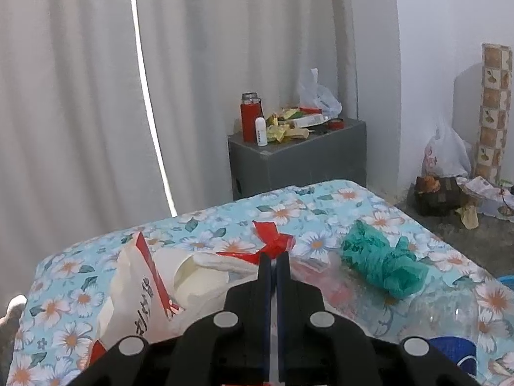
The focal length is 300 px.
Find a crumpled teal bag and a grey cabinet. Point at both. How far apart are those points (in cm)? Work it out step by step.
Crumpled teal bag: pixel (381, 263), depth ≈ 30.7 cm
Grey cabinet: pixel (298, 160), depth ≈ 110.3 cm
Offset across the image ≈ 18.4 cm
Depth offset = 110.3 − 30.7 = 79.6 cm
Distance = √(offset across the image² + depth offset²) = √(18.4² + 79.6²) = 81.7 cm
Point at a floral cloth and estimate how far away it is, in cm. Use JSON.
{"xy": [352, 199], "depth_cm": 53.8}
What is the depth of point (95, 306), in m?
0.318
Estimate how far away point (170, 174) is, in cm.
110.3
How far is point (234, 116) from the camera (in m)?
1.249
